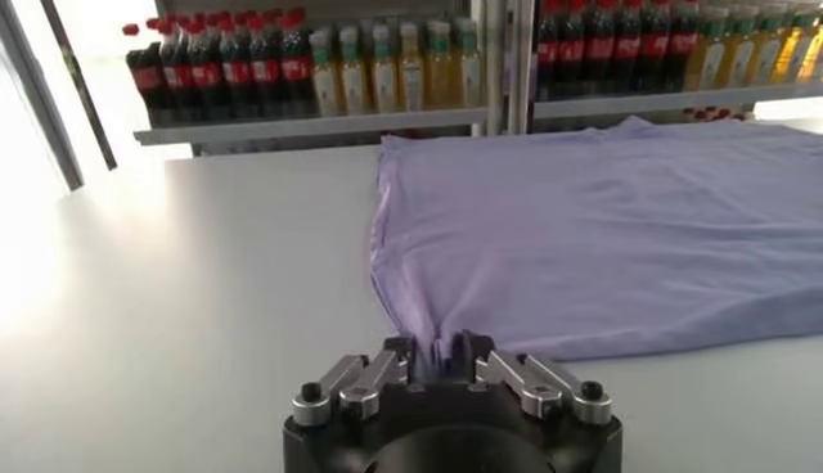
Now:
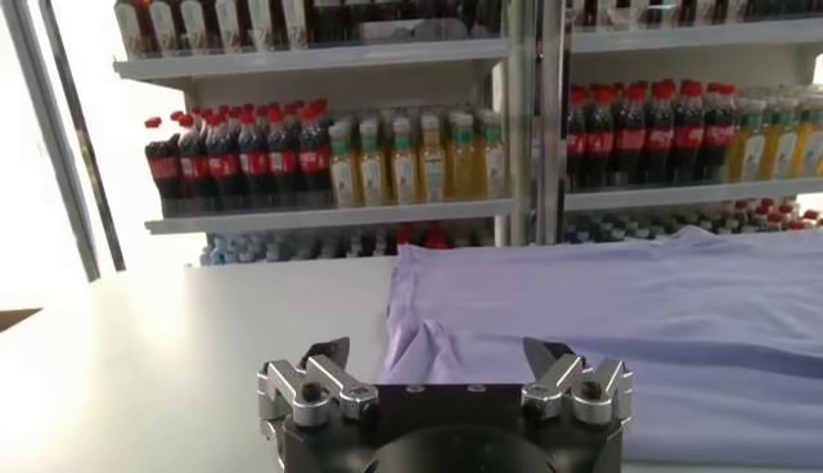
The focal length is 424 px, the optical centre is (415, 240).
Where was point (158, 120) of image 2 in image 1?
[135, 27]
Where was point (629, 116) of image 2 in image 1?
[599, 24]
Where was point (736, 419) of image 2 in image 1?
[623, 229]
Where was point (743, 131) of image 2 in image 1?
[705, 40]
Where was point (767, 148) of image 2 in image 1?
[725, 57]
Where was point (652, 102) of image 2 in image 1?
[622, 10]
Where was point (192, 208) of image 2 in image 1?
[178, 119]
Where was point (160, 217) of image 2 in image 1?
[148, 128]
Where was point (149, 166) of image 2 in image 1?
[132, 75]
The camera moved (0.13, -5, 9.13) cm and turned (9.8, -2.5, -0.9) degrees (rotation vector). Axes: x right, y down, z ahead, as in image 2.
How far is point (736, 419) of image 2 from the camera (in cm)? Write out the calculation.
In image 1: (623, 229)
Lens distortion: small
With the camera's turn undone = (623, 229) rotated by (-9.8, 2.5, 0.9) degrees = (649, 306)
Parallax in y = 306 − 419 = -113 px
Pixels from centre = 306 − 240 = 66 px
Depth = (focal length × move down − pixels from centre × move ahead) ÷ parallax = (424 × (-5) − 66 × 9.13) ÷ (-113) = (-2120 − 602.58) ÷ (-113) = -2722.58 ÷ (-113) = 24.1 cm
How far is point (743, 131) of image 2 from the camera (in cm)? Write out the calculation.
In image 1: (705, 40)
Lens distortion: small
With the camera's turn undone = (705, 40) rotated by (-9.8, 2.5, 0.9) degrees = (716, 123)
Parallax in x = 716 − 743 = -27 px
Pixels from centre = 716 − 415 = 301 px
Depth = (focal length × move right − pixels from centre × move ahead) ÷ parallax = (424 × 0.13 − 301 × 9.13) ÷ (-27) = (55.12 − 2748.13) ÷ (-27) = -2693.01 ÷ (-27) = 99.7 cm
